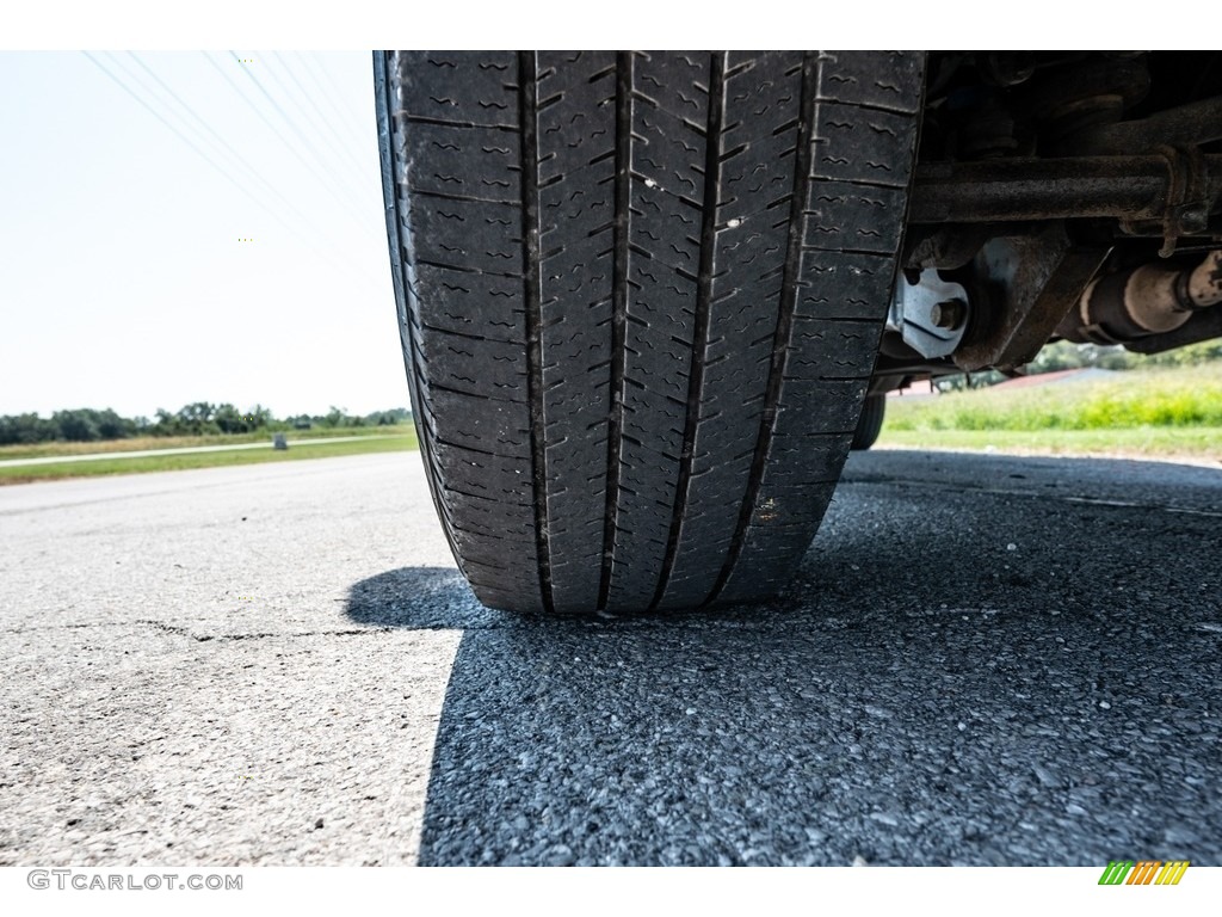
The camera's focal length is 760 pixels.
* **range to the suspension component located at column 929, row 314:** 78 cm
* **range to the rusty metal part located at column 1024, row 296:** 68 cm
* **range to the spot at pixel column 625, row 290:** 47 cm
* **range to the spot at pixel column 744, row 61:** 42 cm
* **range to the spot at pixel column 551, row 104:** 42 cm
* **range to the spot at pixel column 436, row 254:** 45 cm
